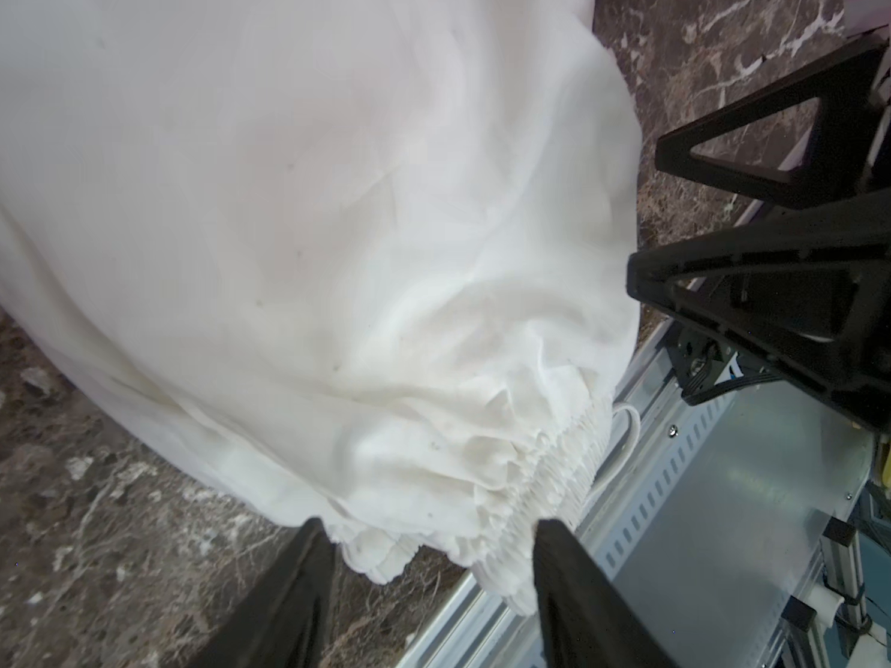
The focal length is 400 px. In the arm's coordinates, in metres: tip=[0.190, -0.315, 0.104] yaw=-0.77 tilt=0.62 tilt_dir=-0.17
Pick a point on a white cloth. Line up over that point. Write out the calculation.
White cloth: at (277, 179)
Where the gripper would land: (328, 409)
Error right in the image ≈ -0.020 m
Error up in the image ≈ 0.085 m
Image right, in the arm's axes = (cos(yaw), sin(yaw)) = (cos(-0.77), sin(-0.77)) = (0.718, -0.696)
Image up, in the arm's axes = (-sin(yaw), cos(yaw)) = (0.696, 0.718)
Move = error right * image right + error up * image up = -0.020 * (0.718, -0.696) + 0.085 * (0.696, 0.718) = (0.045, 0.075) m
Target = tip + move = (0.190, -0.315) + (0.045, 0.075) = (0.235, -0.240) m
Length of the move = sqrt(0.045^2 + 0.075^2) = 0.087 m
Already lined up (within 0.02 m)? 0.087 >= 0.02, so no
